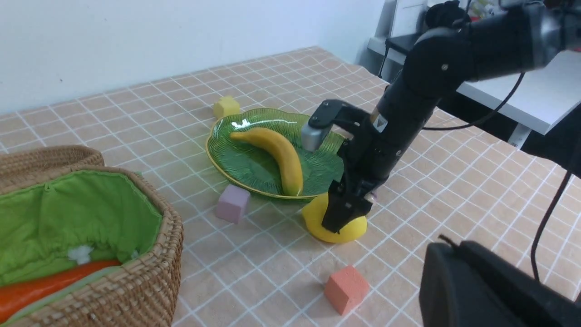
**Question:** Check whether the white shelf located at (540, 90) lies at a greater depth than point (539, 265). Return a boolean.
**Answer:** True

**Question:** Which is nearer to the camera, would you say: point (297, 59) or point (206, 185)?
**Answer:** Point (206, 185)

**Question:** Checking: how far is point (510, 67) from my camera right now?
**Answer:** ~373 mm

